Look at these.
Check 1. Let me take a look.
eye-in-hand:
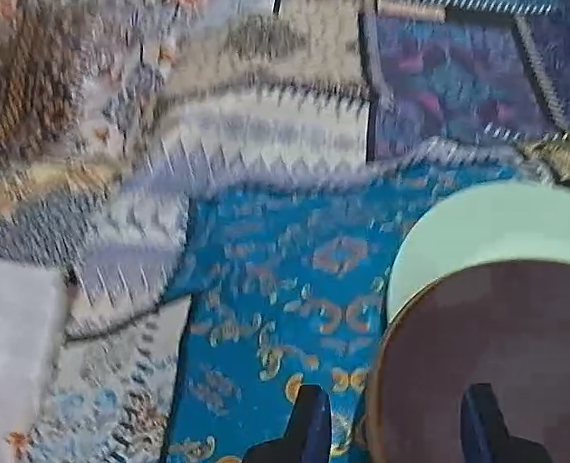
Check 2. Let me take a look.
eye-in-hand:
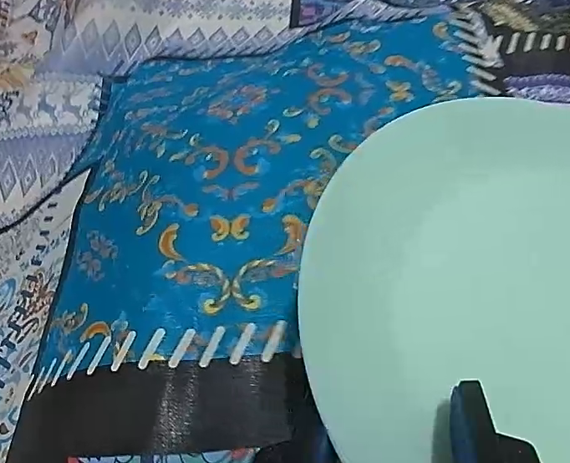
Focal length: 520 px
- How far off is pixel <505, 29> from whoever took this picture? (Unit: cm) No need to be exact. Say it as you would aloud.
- twenty-six centimetres
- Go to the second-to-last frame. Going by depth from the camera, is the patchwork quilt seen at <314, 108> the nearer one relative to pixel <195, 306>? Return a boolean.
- false
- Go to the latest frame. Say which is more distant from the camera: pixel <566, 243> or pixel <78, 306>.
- pixel <78, 306>
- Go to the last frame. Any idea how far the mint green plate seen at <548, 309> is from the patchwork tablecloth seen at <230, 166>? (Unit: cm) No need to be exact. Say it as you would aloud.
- thirteen centimetres
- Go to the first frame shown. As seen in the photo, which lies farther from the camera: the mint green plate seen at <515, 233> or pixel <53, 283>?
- pixel <53, 283>
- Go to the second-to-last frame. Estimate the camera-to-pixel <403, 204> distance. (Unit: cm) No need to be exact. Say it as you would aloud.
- thirty centimetres
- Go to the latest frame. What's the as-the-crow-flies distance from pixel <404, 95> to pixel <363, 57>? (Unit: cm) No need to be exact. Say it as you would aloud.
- three centimetres
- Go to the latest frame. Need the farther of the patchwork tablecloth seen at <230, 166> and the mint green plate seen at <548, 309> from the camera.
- the patchwork tablecloth
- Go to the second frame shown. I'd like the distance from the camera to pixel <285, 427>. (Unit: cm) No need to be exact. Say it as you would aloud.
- fifteen centimetres
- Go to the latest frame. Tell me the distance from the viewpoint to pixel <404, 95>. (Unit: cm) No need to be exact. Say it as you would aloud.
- twenty-four centimetres
